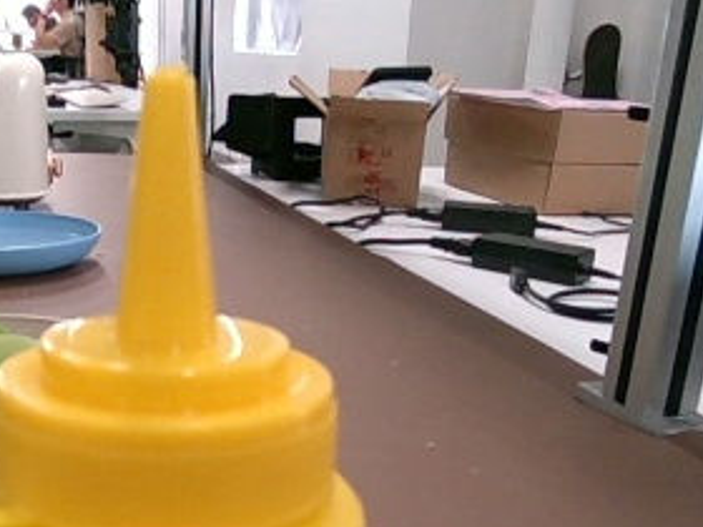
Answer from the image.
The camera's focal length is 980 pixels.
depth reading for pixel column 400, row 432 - 20.2 inches.
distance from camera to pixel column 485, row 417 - 21.5 inches.
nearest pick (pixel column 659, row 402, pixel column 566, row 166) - Pixel column 659, row 402.
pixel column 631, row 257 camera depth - 21.8 inches.
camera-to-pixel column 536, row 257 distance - 37.4 inches.
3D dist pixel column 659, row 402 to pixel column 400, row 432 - 5.8 inches.
